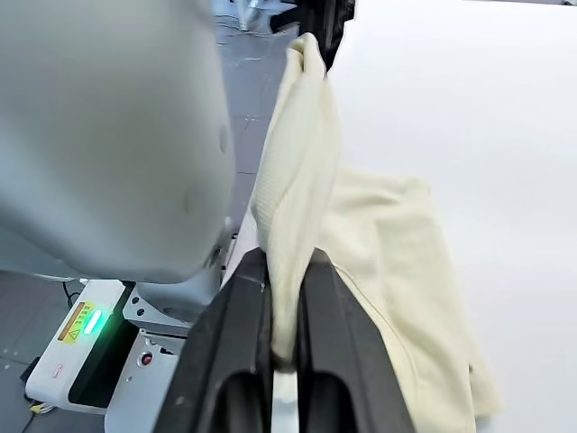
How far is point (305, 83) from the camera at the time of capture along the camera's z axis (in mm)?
100

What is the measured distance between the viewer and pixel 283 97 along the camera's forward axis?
9.9 centimetres

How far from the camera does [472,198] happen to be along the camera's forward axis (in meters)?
0.273

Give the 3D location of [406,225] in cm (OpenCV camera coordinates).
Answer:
(10.5, -0.6, 24.4)

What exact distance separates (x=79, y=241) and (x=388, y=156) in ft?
0.996

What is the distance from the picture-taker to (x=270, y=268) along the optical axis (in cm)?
6.8

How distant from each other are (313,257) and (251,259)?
1.6 centimetres

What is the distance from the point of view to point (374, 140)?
33.9 cm

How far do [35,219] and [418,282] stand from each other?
234 mm

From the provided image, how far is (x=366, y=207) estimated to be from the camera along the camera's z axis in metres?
0.266

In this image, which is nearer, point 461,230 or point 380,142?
point 461,230

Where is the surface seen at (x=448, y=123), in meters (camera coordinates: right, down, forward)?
(0.203, -0.137, 0.347)

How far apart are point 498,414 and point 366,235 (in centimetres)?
14.6

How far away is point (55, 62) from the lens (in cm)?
8.5

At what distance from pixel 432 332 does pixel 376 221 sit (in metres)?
0.100

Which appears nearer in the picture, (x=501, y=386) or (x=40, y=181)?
(x=40, y=181)

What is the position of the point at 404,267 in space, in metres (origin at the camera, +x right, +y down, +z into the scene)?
(0.095, 0.029, 0.224)

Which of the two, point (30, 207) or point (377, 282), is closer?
point (30, 207)

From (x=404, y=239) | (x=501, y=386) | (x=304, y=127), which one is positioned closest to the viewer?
(x=304, y=127)

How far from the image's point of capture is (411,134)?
0.339m

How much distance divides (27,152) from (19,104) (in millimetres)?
15

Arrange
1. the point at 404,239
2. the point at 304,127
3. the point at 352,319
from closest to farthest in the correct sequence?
the point at 352,319 → the point at 304,127 → the point at 404,239

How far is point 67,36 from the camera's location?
0.086 metres
